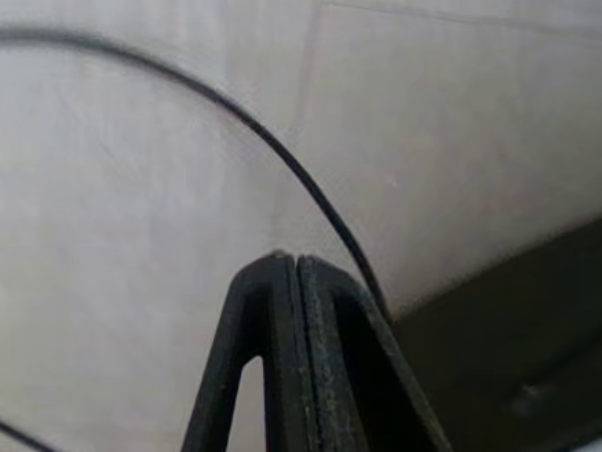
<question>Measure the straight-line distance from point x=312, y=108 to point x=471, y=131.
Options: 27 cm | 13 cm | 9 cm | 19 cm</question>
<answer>9 cm</answer>
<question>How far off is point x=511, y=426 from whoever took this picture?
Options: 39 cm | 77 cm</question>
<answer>39 cm</answer>
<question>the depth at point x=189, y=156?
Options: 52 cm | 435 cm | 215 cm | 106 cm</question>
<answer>52 cm</answer>
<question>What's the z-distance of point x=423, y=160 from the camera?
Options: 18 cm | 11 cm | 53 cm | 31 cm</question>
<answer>53 cm</answer>
